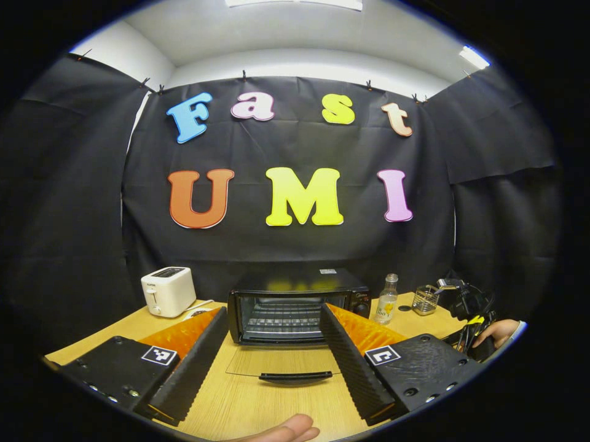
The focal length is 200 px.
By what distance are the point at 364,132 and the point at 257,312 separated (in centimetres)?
111.1

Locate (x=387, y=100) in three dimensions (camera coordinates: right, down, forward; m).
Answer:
(0.651, -0.921, 0.974)

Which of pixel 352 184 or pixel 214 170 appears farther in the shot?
pixel 352 184

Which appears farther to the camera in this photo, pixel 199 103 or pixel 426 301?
pixel 199 103

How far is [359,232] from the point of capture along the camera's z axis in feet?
2.979

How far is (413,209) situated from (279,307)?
87.4 cm

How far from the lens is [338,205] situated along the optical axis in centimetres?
92.7

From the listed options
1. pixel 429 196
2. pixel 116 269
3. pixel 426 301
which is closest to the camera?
pixel 426 301

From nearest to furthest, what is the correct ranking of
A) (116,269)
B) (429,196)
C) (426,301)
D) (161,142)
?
(426,301), (116,269), (161,142), (429,196)

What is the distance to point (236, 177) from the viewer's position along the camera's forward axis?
85.5 centimetres

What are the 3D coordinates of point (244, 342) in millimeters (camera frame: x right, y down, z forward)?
(-121, 353, 399)

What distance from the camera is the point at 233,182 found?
33.48 inches

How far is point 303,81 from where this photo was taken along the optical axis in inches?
36.28

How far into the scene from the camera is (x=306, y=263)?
0.868m

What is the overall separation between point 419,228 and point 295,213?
0.698 meters

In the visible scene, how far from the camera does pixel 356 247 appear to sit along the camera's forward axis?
0.898m

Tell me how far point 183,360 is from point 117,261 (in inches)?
38.92

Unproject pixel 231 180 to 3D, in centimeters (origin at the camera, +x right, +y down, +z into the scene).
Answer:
(-28.9, -21.5, 84.9)

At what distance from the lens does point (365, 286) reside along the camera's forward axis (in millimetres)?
431

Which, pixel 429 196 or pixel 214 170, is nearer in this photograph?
pixel 214 170

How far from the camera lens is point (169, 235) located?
2.526ft

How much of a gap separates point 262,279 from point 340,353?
46.0cm

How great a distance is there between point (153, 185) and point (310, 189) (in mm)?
771
